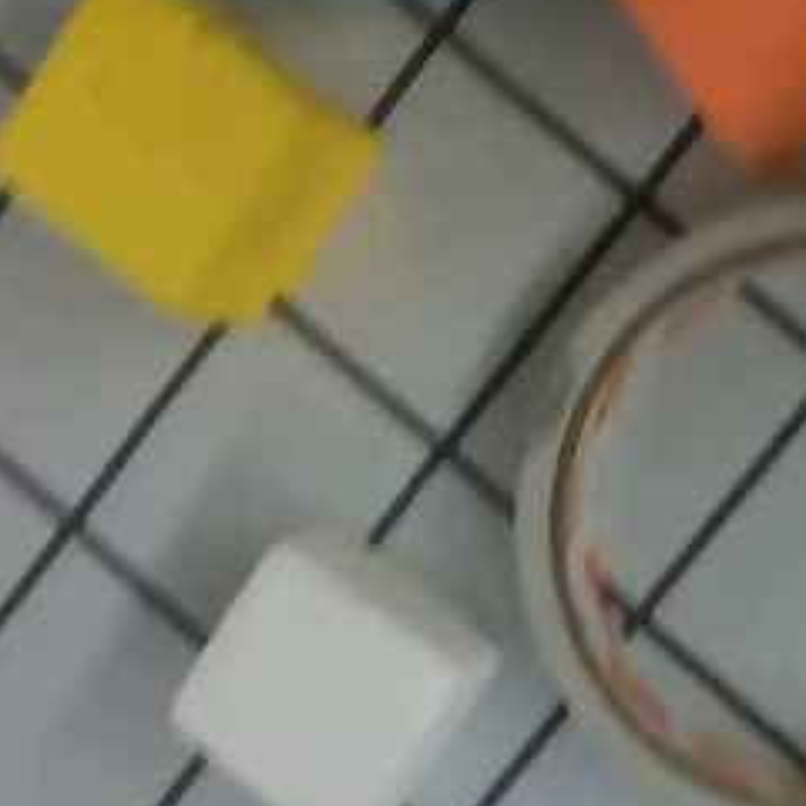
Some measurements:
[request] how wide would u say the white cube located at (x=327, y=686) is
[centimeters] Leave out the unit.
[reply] 3.9
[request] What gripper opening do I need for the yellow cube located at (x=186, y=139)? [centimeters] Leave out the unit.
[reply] 4.6
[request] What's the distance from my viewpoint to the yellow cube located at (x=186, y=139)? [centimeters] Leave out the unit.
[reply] 29.1
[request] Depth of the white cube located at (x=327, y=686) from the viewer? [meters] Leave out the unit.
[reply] 0.299
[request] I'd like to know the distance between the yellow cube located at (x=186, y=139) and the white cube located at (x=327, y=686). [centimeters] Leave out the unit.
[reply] 8.1
